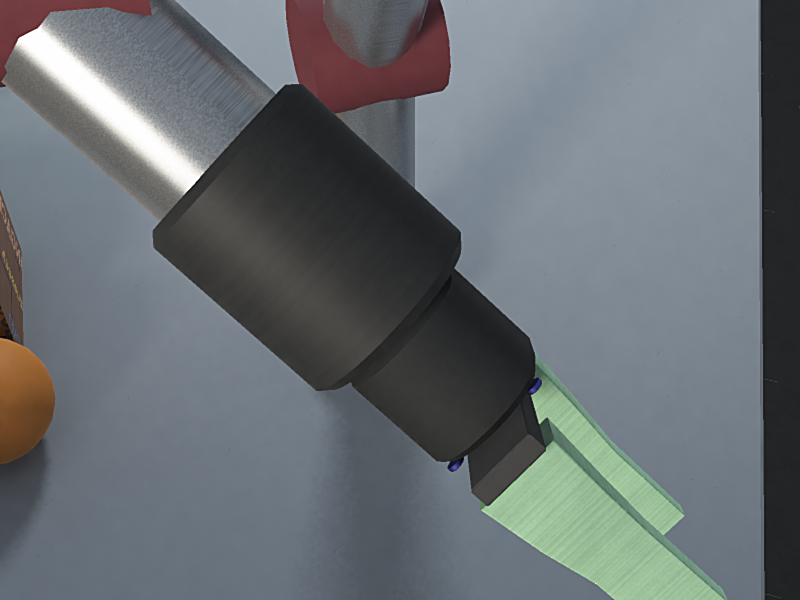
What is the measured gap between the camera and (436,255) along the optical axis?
312mm

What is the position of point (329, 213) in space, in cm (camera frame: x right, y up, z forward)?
(-1.7, 2.1, 30.2)

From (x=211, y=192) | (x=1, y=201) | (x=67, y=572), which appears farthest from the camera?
(x=1, y=201)

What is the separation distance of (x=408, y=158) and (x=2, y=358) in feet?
0.749

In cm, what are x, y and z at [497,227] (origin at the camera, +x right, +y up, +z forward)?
(6.0, 4.4, 78.0)

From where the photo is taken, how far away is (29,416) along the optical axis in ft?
2.104

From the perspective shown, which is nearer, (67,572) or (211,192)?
(211,192)

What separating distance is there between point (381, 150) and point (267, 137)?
1.026ft

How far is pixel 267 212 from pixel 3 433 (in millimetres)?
384

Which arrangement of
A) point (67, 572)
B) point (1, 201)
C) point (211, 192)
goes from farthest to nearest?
point (1, 201)
point (67, 572)
point (211, 192)

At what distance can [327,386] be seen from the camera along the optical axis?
0.320 m

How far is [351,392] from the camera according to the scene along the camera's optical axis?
700 mm

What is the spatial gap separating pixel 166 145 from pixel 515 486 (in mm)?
116

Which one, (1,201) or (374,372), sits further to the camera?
(1,201)

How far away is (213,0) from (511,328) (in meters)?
0.662

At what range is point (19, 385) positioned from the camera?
0.638m

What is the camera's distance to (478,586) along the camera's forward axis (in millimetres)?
622

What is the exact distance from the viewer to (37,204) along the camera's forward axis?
0.797 metres

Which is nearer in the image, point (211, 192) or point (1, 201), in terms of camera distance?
point (211, 192)

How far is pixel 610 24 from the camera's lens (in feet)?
2.982

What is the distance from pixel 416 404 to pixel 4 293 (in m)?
0.436

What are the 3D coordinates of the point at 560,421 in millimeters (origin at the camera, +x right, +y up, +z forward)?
(47, -35, 368)

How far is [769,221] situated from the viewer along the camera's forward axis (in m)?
1.869
